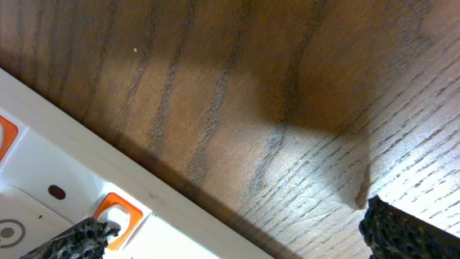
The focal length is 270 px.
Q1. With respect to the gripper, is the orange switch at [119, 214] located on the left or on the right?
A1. left

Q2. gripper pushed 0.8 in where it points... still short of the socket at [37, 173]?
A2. no

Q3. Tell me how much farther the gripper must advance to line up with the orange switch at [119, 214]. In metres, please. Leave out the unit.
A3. 0.005

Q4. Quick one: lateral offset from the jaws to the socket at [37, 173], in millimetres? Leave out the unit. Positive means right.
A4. -67

